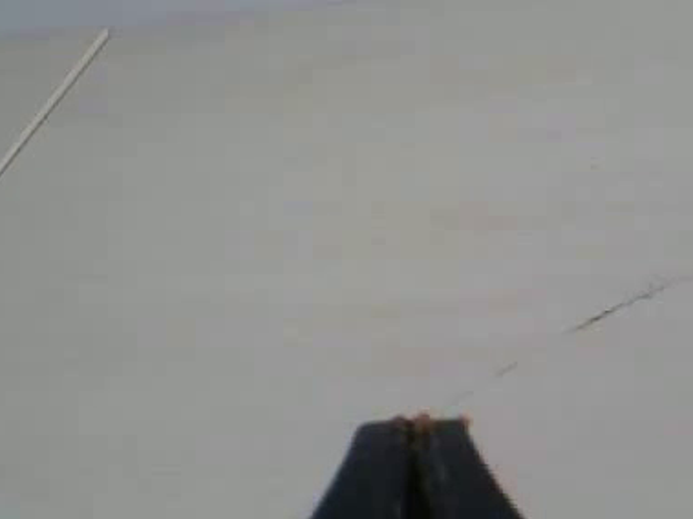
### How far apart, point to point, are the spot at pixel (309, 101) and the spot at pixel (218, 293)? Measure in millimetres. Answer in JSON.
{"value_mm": 182}

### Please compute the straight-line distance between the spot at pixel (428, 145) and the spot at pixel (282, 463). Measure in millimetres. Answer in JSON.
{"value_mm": 222}

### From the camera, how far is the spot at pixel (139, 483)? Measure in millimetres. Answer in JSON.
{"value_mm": 358}

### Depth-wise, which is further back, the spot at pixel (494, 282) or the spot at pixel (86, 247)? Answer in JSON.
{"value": "spot at pixel (86, 247)"}

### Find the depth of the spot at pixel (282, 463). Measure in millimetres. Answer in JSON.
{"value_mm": 348}

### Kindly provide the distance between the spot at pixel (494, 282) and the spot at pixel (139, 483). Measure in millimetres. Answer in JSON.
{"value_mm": 171}

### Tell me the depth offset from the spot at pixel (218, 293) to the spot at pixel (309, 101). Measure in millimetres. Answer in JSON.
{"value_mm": 134}

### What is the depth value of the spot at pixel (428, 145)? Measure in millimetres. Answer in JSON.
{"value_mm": 503}

